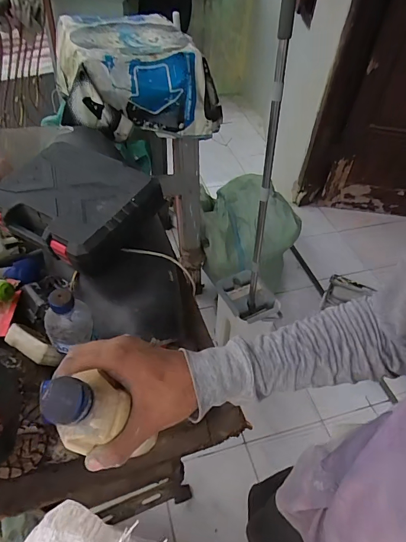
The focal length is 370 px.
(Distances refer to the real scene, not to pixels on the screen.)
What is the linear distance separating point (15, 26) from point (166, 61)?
1173mm

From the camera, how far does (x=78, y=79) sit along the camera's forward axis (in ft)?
3.20

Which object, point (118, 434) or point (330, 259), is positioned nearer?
point (118, 434)

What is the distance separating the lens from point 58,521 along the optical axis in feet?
1.26

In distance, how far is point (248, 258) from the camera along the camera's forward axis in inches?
58.67

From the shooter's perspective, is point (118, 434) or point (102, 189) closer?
point (118, 434)

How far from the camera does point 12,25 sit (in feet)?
5.58

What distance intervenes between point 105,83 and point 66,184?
42.4cm

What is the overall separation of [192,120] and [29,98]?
1571 millimetres

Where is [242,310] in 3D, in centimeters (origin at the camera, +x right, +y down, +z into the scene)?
(13.4, 13.4, 126.2)

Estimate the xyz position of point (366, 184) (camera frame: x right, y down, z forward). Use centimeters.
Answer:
(91.7, -48.4, 209.1)

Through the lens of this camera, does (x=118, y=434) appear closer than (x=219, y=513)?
Yes

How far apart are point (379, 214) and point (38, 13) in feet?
6.89

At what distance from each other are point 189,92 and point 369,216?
1.48 metres

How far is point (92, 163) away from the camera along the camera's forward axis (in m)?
0.79

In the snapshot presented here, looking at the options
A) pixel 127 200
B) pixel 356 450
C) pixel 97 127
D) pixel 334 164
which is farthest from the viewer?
pixel 334 164

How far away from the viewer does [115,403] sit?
29.4 centimetres

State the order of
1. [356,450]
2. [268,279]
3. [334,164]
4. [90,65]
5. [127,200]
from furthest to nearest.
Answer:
[334,164], [268,279], [90,65], [127,200], [356,450]

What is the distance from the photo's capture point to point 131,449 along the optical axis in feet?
0.95

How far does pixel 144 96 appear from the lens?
105.7 cm

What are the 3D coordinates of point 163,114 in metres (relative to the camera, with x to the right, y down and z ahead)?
(-0.119, -0.465, 1.108)

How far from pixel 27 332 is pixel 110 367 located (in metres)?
0.40

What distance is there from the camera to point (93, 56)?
98.2 centimetres
